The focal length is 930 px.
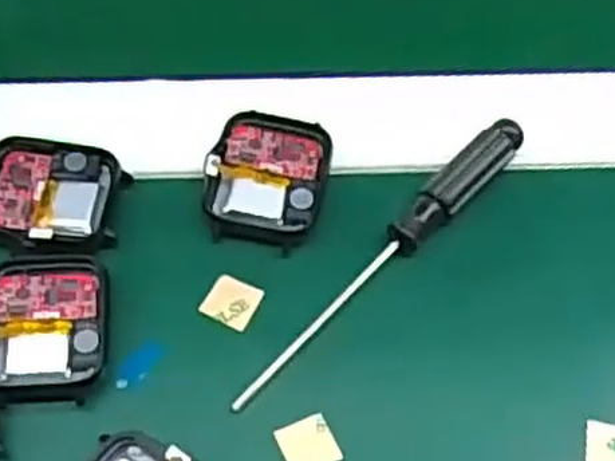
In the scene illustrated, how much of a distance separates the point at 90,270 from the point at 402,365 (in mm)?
99

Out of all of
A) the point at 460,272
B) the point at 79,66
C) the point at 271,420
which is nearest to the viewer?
the point at 271,420

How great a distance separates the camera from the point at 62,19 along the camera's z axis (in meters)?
0.85

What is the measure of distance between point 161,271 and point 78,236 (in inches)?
1.09

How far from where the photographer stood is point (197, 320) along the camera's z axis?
28.3 cm

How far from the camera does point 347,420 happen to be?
0.27 meters

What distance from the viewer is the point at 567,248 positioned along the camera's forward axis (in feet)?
0.99

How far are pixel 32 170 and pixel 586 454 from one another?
19.2cm

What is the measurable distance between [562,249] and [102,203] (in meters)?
0.15

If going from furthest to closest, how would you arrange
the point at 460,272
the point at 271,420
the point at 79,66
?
the point at 79,66, the point at 460,272, the point at 271,420

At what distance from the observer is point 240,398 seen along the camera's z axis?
0.27m

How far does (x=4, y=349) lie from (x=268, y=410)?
0.08 m

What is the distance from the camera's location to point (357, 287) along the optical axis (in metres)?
0.29

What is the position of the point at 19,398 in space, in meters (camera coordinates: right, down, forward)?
(-0.082, 0.048, 0.262)

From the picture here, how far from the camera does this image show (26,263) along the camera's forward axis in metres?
0.28

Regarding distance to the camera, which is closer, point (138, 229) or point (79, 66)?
point (138, 229)

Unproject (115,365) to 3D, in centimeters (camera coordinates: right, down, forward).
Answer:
(-5.6, 3.9, 27.0)

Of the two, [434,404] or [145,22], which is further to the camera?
[145,22]

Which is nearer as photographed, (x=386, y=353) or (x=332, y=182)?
(x=386, y=353)

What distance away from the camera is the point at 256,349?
281mm

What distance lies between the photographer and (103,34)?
0.89 metres

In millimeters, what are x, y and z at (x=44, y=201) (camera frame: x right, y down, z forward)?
(-83, -9, 294)

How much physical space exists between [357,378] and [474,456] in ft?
0.13
